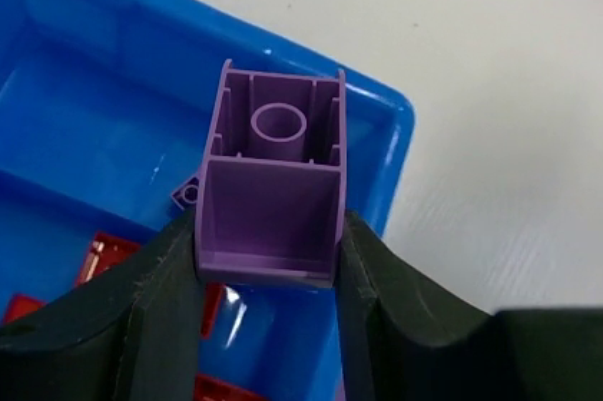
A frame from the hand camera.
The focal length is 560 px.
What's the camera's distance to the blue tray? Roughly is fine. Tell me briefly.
It's 28cm away.

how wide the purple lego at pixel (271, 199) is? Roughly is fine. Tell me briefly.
Best guess: 3cm.

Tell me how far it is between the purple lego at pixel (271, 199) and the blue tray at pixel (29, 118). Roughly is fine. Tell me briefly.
About 20cm.

